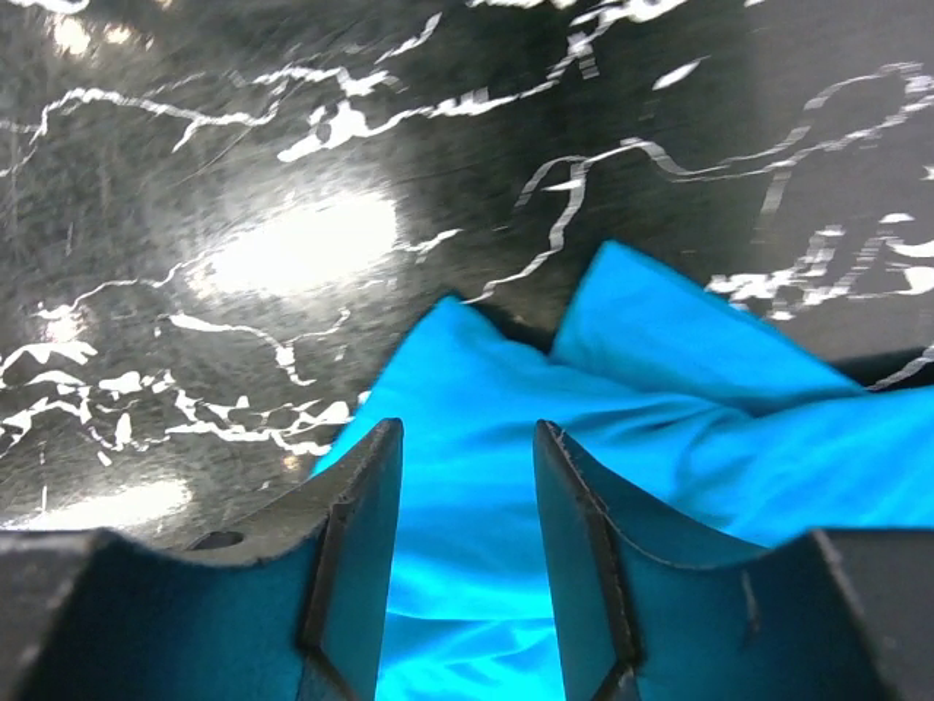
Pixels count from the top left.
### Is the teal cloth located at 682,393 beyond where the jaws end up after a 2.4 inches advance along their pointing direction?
no

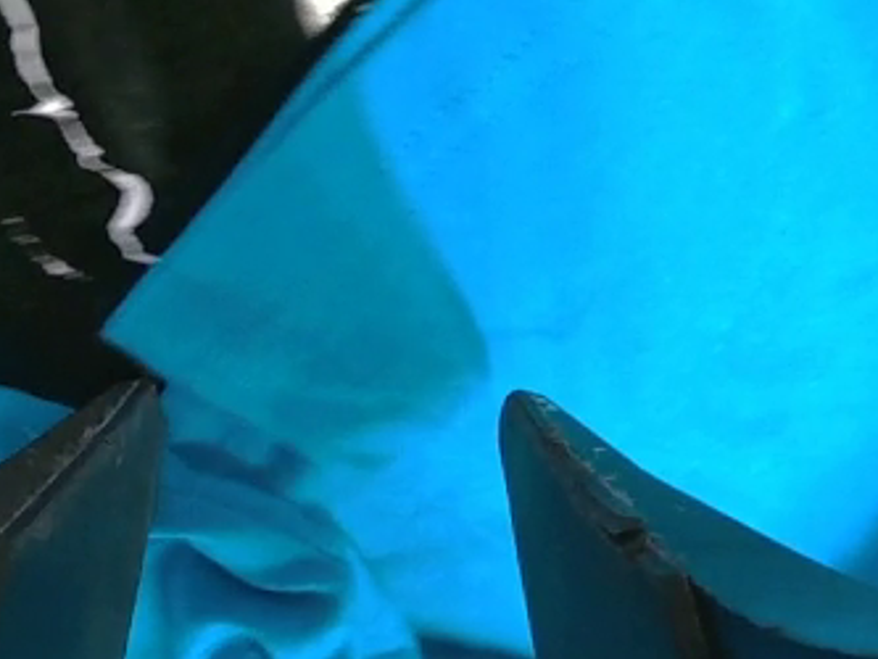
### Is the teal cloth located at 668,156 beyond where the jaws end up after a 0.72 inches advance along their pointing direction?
yes

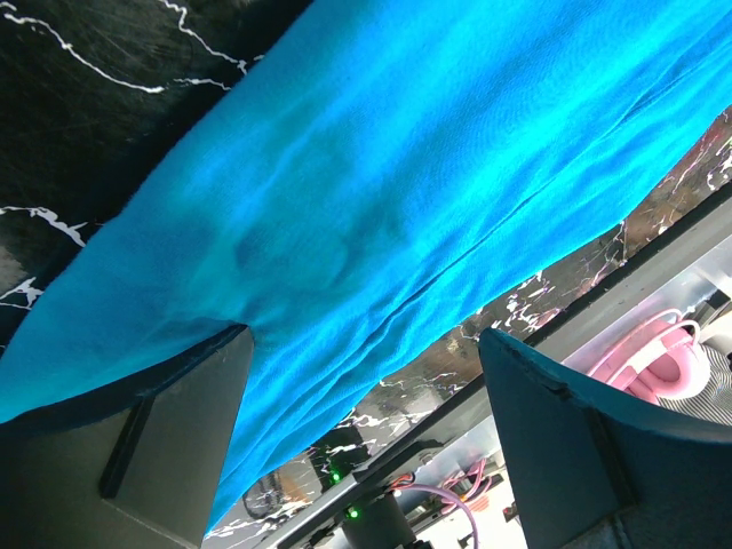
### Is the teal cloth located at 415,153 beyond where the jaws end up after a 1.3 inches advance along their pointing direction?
no

